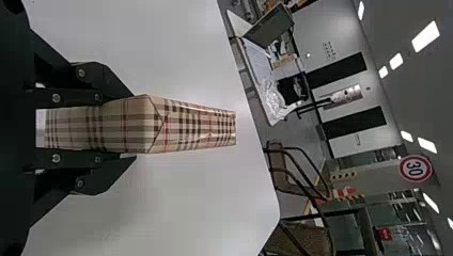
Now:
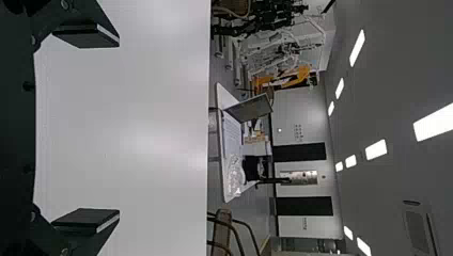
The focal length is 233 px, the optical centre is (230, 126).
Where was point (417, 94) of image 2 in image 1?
out of view
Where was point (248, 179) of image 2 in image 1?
[288, 103]
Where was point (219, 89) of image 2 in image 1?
[231, 16]
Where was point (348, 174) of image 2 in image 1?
[396, 75]
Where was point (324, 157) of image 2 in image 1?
[364, 67]
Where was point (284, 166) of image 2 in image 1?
[323, 90]
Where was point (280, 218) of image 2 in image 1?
[331, 141]
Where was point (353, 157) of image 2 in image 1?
[398, 56]
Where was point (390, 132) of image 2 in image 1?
[441, 9]
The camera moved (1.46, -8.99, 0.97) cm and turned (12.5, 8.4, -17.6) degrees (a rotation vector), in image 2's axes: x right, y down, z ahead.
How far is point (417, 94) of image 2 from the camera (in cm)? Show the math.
Same point in image 1: out of view, so can't triangulate
Depth by eye ≈ 316.4 cm
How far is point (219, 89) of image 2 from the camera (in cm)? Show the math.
Same point in image 1: (231, 16)
Lens distortion: small
With the camera's turn undone = (231, 16) rotated by (-12.5, -8.4, 17.6) degrees = (222, 72)
Parallax in y = 72 - 89 = -17 px
Pixels from centre = 72 - 126 = -54 px
Depth = (focal length · move down - pixels from centre · move ahead) / parallax = (233 · (-8.99) - (-54) · 0.97) / (-17) = (-2094.67 - (-52.38)) / (-17) = -2042.29 / (-17) = 120.1 cm
